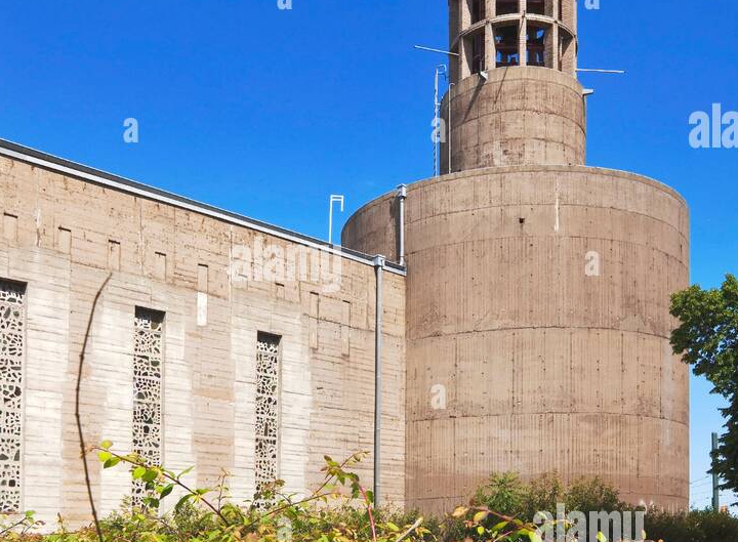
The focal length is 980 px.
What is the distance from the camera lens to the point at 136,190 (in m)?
29.2

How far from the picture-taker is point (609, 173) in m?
38.1

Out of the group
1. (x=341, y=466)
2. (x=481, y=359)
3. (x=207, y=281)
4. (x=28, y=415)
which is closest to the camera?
(x=341, y=466)

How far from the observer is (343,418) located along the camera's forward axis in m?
35.5

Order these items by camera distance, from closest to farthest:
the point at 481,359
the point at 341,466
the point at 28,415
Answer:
the point at 341,466 < the point at 28,415 < the point at 481,359

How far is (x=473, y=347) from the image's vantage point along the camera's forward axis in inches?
1454

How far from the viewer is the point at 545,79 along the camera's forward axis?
41695 mm

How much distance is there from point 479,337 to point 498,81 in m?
11.4

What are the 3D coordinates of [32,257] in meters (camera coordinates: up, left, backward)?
(0.37, 9.16, -26.14)

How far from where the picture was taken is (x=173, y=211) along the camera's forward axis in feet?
99.6

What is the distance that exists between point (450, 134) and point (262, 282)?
1356cm

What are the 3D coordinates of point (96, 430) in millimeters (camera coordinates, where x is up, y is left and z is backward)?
(-4535, 7716, -27215)

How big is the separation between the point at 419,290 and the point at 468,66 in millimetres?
11081

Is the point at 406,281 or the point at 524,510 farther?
the point at 406,281

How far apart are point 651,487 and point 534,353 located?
20.7 ft

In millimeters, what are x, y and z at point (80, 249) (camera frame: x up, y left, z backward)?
(624, 8236, -27547)

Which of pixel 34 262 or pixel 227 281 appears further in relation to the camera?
pixel 227 281

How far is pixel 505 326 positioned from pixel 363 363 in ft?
17.8

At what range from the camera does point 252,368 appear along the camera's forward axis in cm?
3212

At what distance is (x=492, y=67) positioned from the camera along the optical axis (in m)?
41.9

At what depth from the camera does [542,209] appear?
1478 inches

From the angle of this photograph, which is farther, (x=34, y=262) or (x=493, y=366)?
(x=493, y=366)

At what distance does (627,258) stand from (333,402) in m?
12.3
